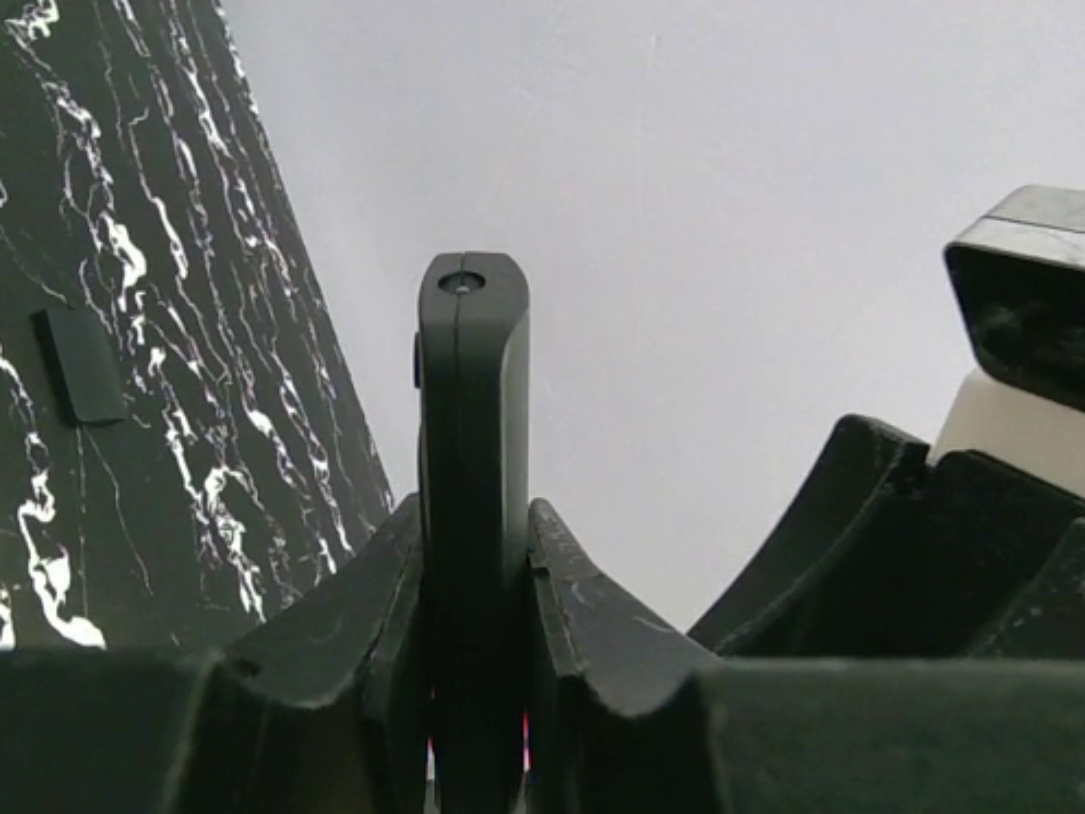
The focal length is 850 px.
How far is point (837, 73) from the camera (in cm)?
69.0
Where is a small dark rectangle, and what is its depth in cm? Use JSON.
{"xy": [79, 354], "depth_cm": 40.9}
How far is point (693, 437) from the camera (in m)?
0.760
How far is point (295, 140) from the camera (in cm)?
76.4
